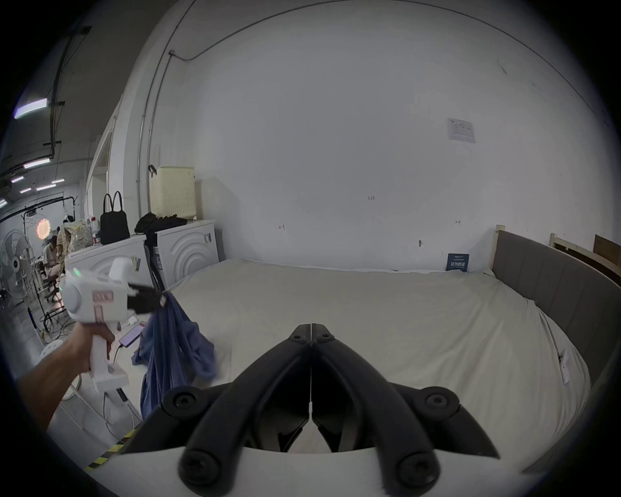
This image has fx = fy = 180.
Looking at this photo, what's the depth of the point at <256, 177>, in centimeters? 133.5 cm
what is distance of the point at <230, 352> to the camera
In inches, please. 19.1 in
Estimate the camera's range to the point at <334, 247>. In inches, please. 50.1 in
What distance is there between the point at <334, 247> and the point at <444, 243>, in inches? 30.3 in
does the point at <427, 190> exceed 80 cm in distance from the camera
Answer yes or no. yes
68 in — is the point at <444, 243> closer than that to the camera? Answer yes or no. yes
